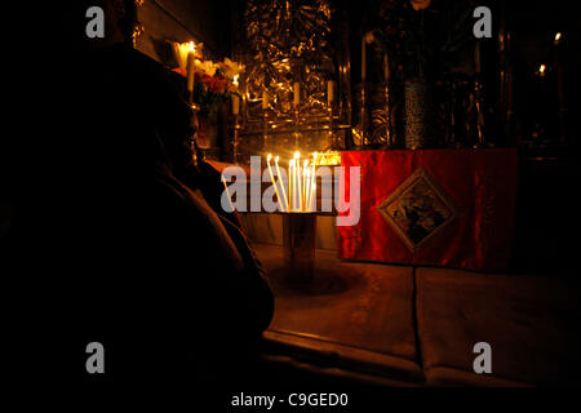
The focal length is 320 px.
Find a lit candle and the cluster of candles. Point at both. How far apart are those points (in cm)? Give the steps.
Lit candle: at (314, 182), depth ≈ 96.4 cm
Cluster of candles: at (296, 183), depth ≈ 99.3 cm
Difference in the image plane ≈ 5.4 cm
Depth difference = 99.3 - 96.4 = 2.9 cm
Total distance = √(difference in the image plane² + depth difference²) = √(5.4² + 2.9²) = 6.1 cm
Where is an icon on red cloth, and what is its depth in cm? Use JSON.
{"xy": [418, 209], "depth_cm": 110.8}
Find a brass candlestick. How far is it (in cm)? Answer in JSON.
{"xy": [300, 247], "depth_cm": 88.2}
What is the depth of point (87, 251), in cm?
48.9
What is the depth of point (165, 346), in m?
0.507
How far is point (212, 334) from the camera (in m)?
0.532
